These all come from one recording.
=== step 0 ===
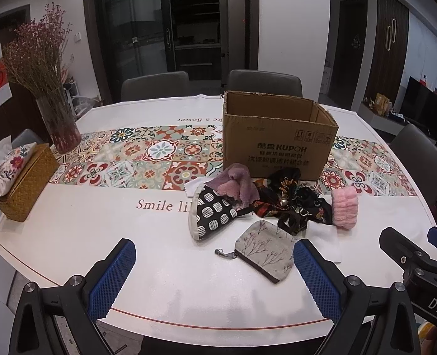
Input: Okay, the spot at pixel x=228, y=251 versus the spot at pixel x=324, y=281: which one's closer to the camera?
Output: spot at pixel x=324, y=281
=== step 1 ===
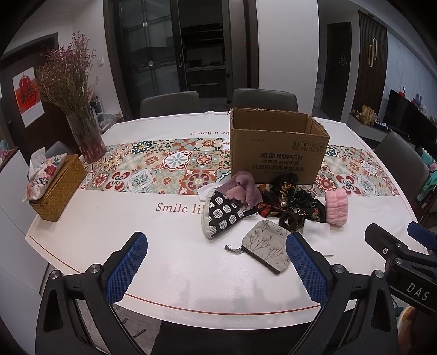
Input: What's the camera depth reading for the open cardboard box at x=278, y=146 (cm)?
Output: 34.8
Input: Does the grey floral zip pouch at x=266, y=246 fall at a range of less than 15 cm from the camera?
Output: No
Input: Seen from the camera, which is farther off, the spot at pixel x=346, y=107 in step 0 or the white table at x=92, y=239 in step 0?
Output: spot at pixel x=346, y=107 in step 0
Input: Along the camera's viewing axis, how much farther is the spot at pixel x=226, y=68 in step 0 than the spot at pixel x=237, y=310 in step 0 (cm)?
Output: 143.0
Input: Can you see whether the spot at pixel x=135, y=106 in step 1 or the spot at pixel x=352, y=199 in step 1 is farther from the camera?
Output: spot at pixel x=135, y=106 in step 1
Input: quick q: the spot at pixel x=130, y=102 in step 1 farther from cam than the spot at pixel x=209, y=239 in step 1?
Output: Yes
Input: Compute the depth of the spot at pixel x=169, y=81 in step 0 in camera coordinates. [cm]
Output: 84.4
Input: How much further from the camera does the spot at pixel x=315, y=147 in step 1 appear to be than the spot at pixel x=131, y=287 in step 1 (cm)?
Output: 7.7
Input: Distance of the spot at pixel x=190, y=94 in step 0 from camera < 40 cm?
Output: No
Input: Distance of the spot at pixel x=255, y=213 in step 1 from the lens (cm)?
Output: 37.2
